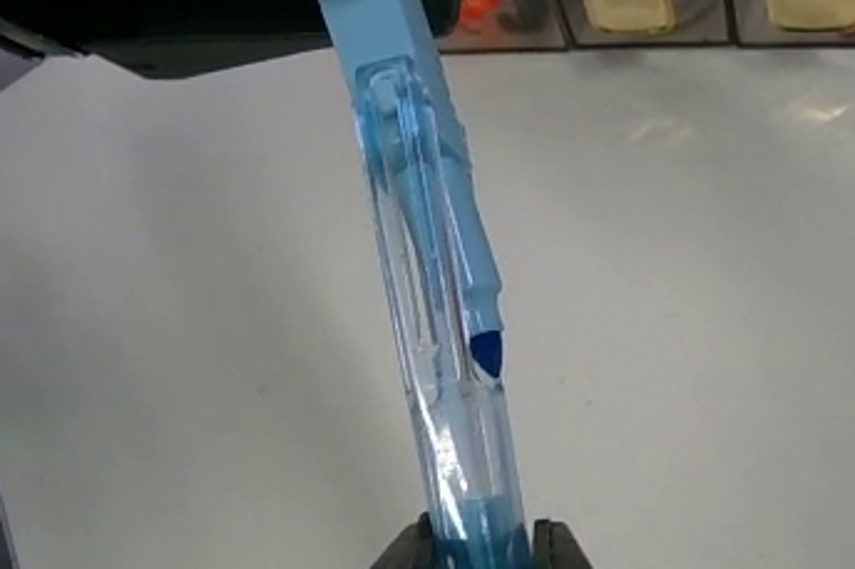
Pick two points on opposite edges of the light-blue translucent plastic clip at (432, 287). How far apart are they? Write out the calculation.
Physical size ≈ 1.5 cm
Opposite edges: (389, 296), (496, 274)
Apparent size = √((496 - 389)² + (296 - 274)²) = 109 px
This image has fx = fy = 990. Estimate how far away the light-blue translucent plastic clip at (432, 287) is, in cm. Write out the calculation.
Distance = focal length × physical size / apparent size = 990 × 1.5 / 109 = 13.6 cm
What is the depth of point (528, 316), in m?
0.401
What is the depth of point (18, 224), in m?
0.539
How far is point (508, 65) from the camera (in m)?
0.474
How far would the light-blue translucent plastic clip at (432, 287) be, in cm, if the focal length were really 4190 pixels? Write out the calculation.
Distance = focal length × physical size / apparent size = 4190 × 1.5 / 109 = 57.7 cm
